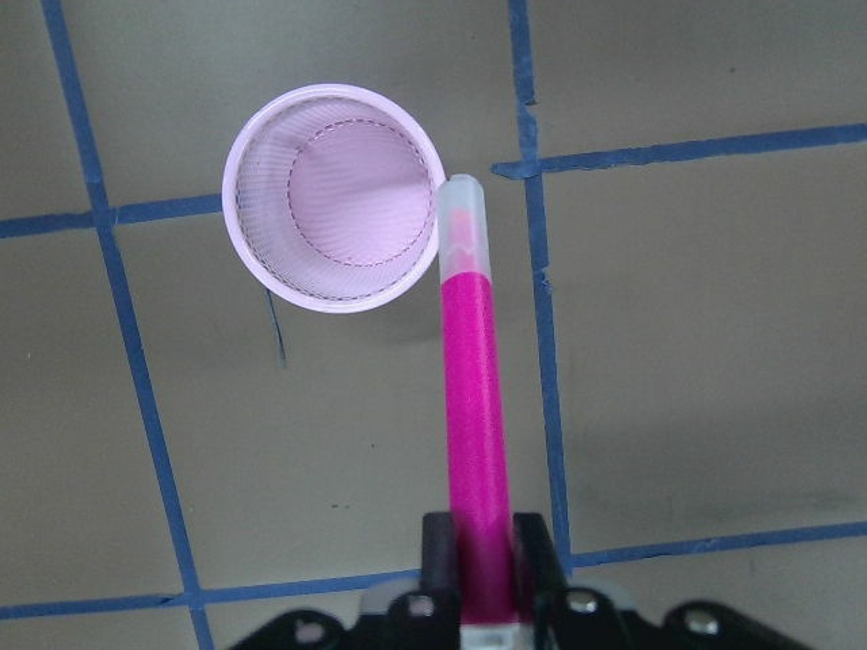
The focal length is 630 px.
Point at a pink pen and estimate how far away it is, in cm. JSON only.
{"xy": [474, 406], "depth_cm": 16.6}
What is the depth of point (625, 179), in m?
0.347
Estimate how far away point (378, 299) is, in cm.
26.1
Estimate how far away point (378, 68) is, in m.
0.333
